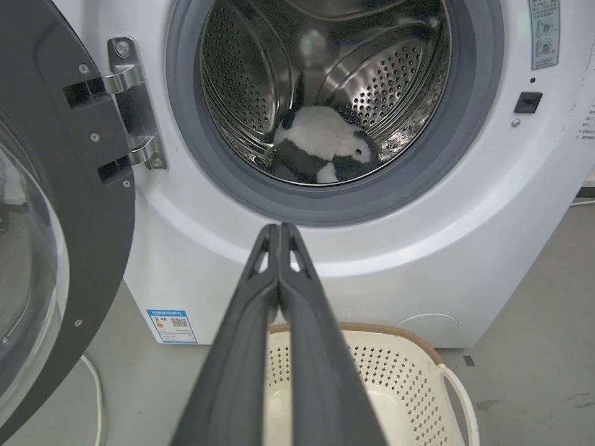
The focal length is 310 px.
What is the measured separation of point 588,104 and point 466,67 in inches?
4.95

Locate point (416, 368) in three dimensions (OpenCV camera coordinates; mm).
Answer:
(185, 228, 479)

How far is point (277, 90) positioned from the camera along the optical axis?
23.56 inches

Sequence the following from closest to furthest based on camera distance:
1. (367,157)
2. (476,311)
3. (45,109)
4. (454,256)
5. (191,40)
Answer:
(45,109)
(191,40)
(454,256)
(476,311)
(367,157)

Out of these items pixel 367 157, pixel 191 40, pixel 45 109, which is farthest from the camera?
pixel 367 157

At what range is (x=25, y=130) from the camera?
0.216 m

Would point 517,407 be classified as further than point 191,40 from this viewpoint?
Yes

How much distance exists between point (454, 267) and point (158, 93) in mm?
444

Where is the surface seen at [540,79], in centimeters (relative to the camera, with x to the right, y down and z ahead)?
(24.5, -14.5, 30.0)

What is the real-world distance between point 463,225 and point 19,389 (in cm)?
47.6

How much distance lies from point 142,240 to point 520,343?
0.739 metres

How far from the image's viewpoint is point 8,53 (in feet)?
0.634

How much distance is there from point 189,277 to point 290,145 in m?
0.315

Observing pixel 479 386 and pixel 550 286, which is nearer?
pixel 479 386

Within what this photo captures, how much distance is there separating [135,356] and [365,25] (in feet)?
2.626

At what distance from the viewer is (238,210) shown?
0.409 meters

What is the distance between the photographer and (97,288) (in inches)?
12.50

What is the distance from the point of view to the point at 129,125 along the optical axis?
32.2cm

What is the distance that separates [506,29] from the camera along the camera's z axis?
0.903ft

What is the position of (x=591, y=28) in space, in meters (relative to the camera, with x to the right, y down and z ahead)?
(0.263, -0.174, 0.258)

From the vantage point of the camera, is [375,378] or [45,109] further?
[375,378]

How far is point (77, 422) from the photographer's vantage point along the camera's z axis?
0.504 meters

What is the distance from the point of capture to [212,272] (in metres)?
0.454
